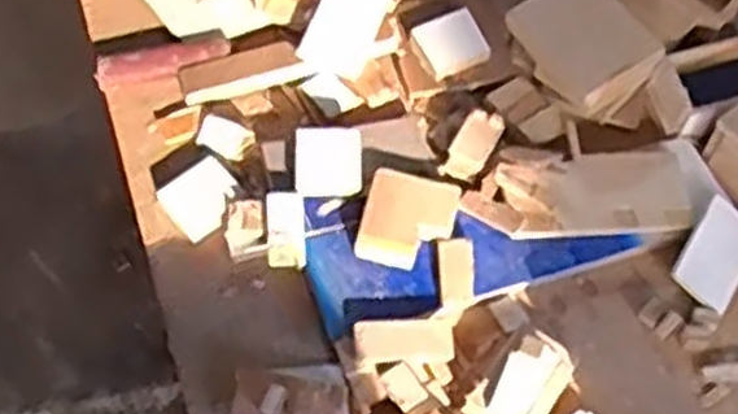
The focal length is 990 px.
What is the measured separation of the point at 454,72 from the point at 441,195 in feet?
0.384

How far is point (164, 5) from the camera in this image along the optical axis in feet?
2.639

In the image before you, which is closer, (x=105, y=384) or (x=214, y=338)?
(x=214, y=338)

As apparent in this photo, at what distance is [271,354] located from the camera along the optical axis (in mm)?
680

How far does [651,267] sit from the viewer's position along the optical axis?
722 mm

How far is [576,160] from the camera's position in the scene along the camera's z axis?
73.6 centimetres

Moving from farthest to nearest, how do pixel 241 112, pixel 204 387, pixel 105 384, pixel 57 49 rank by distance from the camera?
1. pixel 57 49
2. pixel 105 384
3. pixel 241 112
4. pixel 204 387

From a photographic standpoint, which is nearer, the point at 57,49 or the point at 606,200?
the point at 606,200

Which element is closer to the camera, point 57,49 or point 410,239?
point 410,239

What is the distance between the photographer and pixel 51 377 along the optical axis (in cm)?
142.8

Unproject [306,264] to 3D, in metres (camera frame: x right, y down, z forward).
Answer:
(-0.043, 0.039, 0.688)

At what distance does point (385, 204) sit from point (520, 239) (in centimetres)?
10.0

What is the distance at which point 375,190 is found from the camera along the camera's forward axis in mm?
712

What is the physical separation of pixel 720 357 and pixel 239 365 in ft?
1.099

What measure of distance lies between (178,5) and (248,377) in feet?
1.042

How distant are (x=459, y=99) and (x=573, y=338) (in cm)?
20.9

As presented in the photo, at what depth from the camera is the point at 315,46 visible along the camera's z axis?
0.769m

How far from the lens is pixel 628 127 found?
776mm

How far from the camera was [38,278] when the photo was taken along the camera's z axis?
59.86 inches

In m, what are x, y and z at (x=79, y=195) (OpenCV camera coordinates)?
(-0.458, -0.018, 1.593)

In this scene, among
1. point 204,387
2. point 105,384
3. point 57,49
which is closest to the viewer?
point 204,387

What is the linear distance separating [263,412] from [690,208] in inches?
13.37

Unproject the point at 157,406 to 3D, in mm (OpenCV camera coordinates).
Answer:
(-302, 286, 1433)
